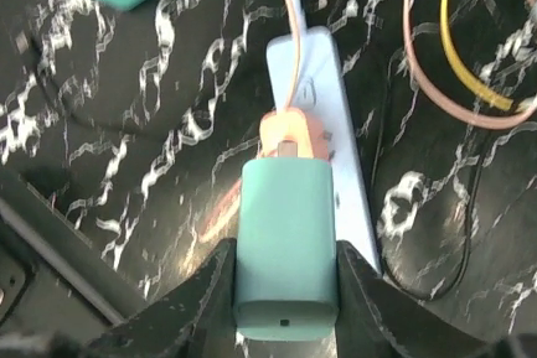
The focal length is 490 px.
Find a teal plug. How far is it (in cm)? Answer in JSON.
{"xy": [285, 253], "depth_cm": 12.3}
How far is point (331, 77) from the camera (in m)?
0.305
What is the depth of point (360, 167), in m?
0.324
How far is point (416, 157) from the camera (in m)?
0.320
